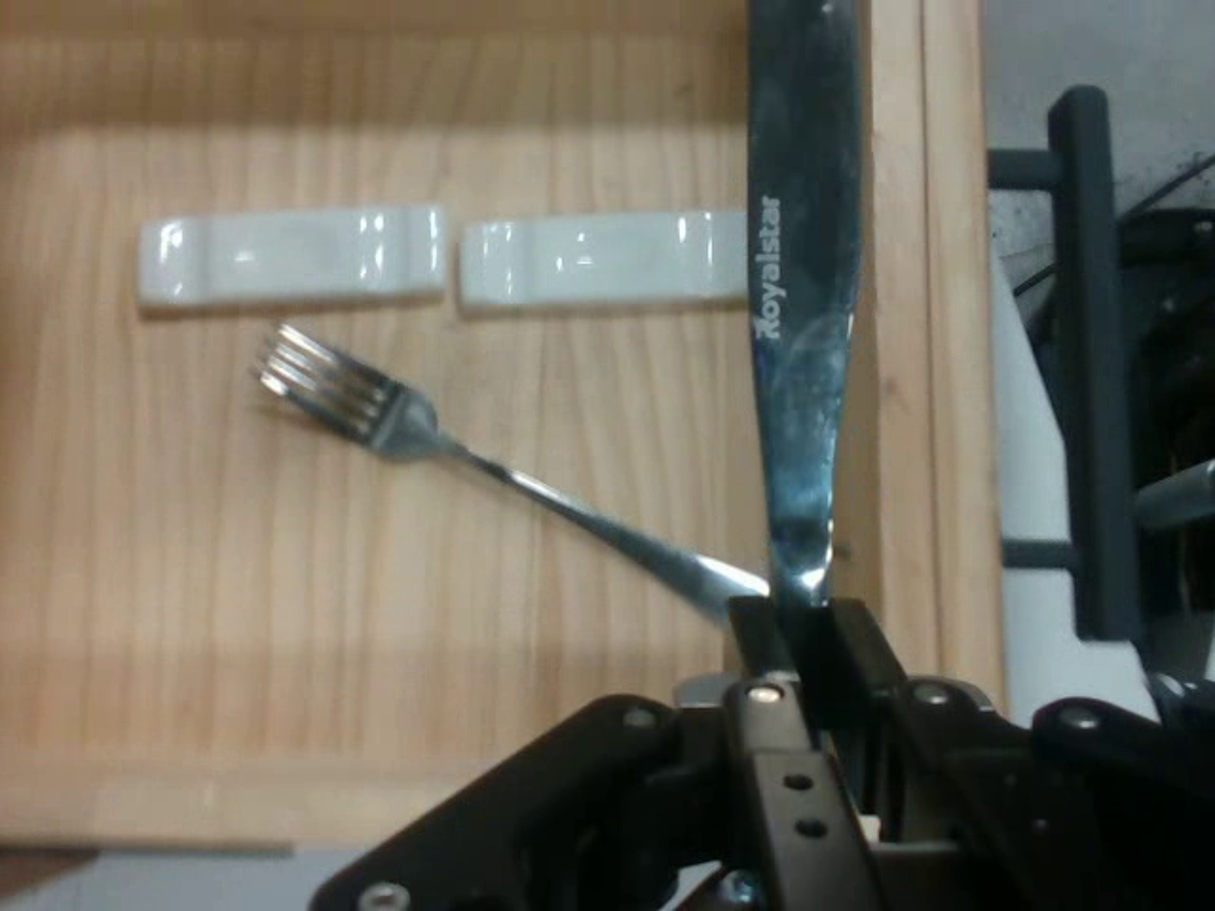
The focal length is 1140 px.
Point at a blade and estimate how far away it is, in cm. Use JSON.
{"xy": [803, 169], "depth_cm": 16.8}
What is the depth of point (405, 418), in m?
0.429
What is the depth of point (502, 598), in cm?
41.9
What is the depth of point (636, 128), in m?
0.446
